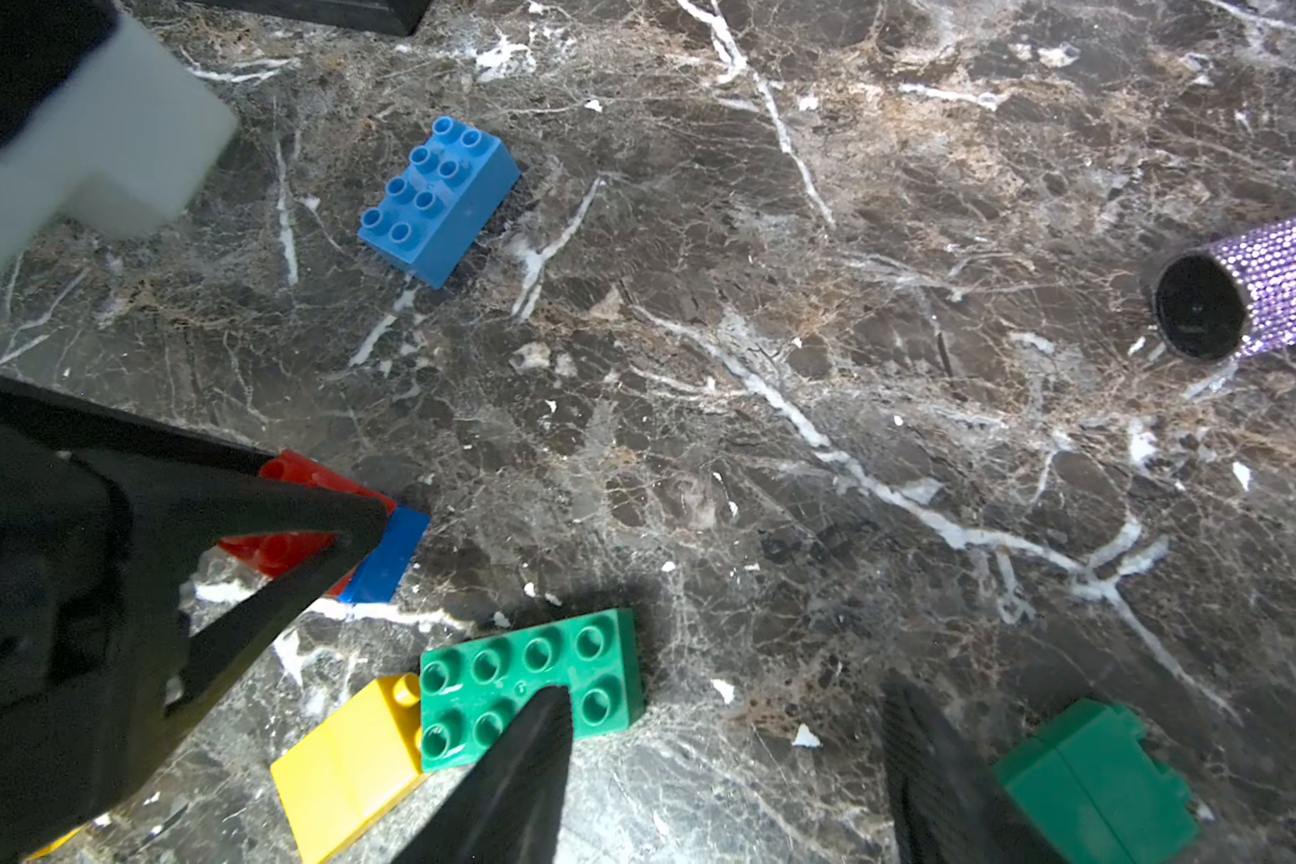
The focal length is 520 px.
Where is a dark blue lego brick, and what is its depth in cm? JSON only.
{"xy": [376, 580], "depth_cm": 17.8}
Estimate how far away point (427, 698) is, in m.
0.162
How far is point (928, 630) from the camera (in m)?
0.170
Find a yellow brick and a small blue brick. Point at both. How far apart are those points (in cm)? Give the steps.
Yellow brick: at (350, 771), depth ≈ 16.2 cm
Small blue brick: at (454, 185), depth ≈ 21.9 cm
Difference in the image plane ≈ 19.2 cm
Depth difference = 21.9 - 16.2 = 5.7 cm
Total distance = √(difference in the image plane² + depth difference²) = √(19.2² + 5.7²) = 20.0 cm
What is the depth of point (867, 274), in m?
0.210
